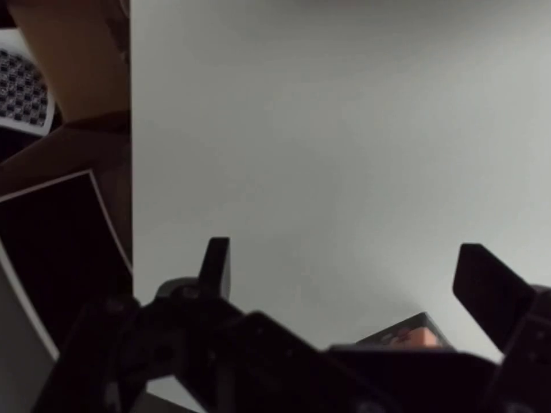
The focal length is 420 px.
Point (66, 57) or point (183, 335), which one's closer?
It looks like point (183, 335) is nearer.
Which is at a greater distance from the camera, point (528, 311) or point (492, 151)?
Point (492, 151), by depth.
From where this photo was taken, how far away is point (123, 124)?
It's roughly 1.345 metres from the lens.
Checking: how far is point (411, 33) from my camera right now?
Approximately 0.495 metres.
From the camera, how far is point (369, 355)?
I'd estimate 0.095 metres.
